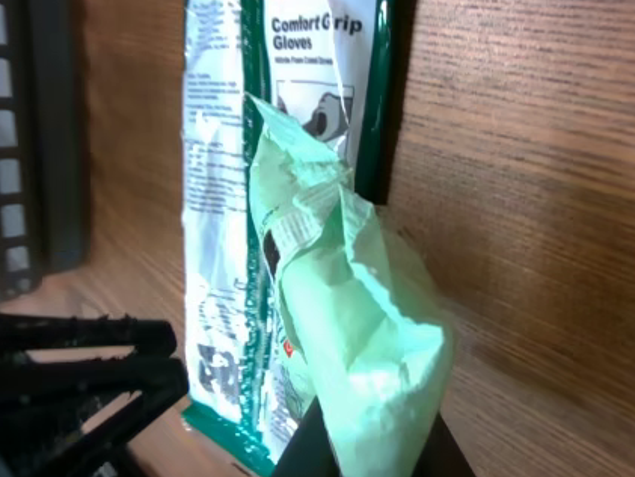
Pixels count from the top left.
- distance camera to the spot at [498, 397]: 17.5 cm
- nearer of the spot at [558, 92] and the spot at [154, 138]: the spot at [558, 92]
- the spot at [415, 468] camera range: 6.6 cm
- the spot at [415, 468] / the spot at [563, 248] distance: 10.8 cm
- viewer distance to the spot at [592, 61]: 13.1 cm
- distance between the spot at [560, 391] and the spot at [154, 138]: 28.0 cm
